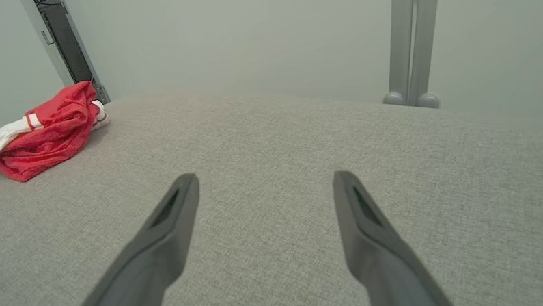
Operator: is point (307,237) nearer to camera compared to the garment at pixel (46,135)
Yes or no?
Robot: Yes
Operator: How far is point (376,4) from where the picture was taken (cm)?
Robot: Roughly 63.7 cm.
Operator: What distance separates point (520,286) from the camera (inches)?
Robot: 7.3 in.
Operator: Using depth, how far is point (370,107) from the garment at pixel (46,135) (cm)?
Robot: approx 39.5 cm
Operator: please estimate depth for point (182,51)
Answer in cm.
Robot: The depth is 91.0 cm.
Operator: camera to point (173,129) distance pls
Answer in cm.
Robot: 42.1 cm, roughly.
